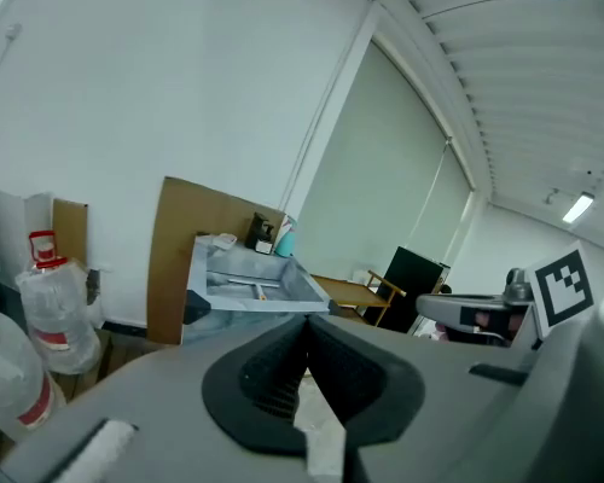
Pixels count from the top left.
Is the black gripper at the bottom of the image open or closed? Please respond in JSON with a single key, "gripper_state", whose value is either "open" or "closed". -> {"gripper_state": "closed"}
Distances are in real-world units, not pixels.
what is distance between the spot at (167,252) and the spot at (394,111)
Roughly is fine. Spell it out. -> one thousand nine hundred fifty-eight millimetres
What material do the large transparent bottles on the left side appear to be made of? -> Clear plastic.
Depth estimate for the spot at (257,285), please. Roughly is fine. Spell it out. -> seven hundred sixty-eight millimetres
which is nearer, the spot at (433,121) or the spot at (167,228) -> the spot at (167,228)
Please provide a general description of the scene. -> The photograph shows an indoor room with white walls, viewed at a tilt from a camera mounted above a black gripper over a grey surface. A grey open-topped container stands beyond the surface beside a brown panel, and large clear plastic bottles are on the left. A large pale green panel is set into the wall, and a black-and-white square marker appears on the right.
